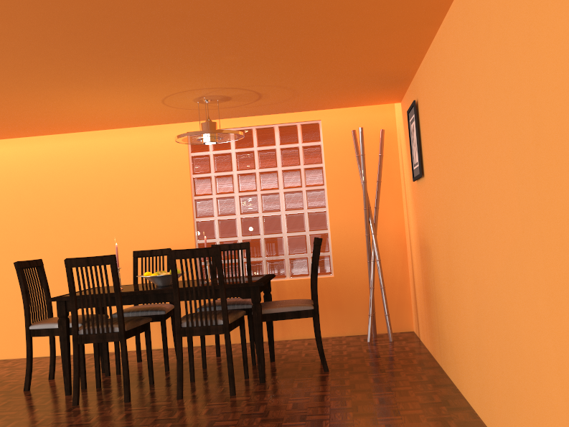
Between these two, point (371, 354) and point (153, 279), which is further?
point (371, 354)

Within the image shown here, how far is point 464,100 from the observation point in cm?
248

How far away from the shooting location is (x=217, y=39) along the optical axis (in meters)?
2.79

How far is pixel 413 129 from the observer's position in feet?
12.8

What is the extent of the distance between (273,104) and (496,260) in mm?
2424

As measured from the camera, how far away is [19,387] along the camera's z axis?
4056 millimetres

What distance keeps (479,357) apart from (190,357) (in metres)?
1.85

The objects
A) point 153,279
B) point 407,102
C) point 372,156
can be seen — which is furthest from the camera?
point 372,156

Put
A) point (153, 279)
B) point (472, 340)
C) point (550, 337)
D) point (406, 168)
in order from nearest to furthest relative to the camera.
1. point (550, 337)
2. point (472, 340)
3. point (153, 279)
4. point (406, 168)

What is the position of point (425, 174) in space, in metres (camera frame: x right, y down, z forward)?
(0.82, -0.23, 3.68)

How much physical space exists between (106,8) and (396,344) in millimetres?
3060

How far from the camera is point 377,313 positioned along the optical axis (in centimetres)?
498

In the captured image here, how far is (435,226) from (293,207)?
5.79 feet

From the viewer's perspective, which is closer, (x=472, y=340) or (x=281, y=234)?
(x=472, y=340)

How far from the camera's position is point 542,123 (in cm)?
160

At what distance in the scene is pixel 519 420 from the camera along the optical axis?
2052mm

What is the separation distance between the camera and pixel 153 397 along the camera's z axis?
3.50m

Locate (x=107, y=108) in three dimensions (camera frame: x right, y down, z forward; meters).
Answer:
(-1.12, -0.66, 4.03)

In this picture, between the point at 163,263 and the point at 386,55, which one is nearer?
the point at 386,55

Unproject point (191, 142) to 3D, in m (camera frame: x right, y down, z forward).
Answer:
(-0.60, -0.46, 4.09)

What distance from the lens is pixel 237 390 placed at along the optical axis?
11.5 ft

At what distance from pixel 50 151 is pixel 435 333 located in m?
3.38

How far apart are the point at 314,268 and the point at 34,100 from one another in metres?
1.90
